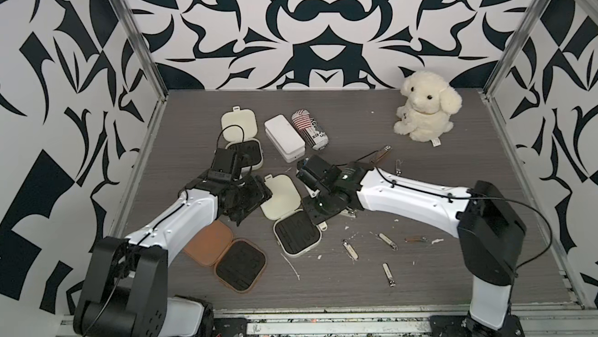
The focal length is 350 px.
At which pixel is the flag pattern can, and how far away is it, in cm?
(302, 120), 110.3 cm
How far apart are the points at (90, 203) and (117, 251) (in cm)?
55.4
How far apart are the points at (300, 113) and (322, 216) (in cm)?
43.3
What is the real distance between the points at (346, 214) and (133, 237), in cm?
57.4
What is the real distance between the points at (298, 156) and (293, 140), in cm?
5.1
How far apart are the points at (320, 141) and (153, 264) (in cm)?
67.6
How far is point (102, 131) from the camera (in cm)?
93.8
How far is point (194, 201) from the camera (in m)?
0.59
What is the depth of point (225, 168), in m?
0.71
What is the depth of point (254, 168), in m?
1.02
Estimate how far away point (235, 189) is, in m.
0.76
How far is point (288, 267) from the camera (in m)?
0.86
